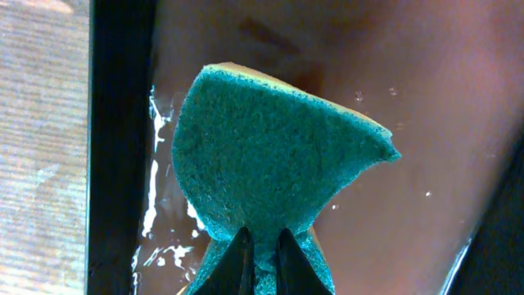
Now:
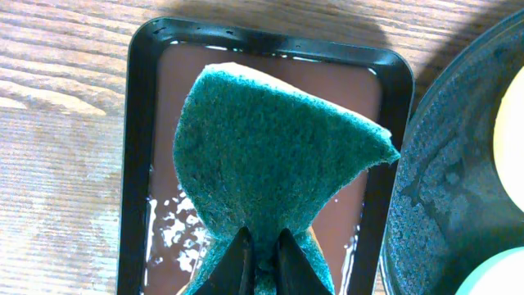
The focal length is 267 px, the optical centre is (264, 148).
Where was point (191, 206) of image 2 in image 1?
hidden
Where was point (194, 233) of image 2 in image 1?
hidden
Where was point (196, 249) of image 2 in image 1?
hidden
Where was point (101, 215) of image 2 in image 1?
[72, 182]
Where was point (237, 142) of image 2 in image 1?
moved
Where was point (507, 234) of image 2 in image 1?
out of view
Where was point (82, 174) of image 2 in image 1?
[38, 116]
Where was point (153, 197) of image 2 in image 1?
[152, 163]
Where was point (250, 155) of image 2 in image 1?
moved
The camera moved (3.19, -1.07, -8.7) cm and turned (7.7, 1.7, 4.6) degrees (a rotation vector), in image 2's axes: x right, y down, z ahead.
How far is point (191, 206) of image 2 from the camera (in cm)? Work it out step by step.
Same point in image 1: hidden, so can't triangulate
Depth by eye ≈ 21.6 cm
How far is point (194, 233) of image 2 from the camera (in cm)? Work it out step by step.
Same point in image 1: hidden, so can't triangulate
Depth by eye ≈ 21.9 cm
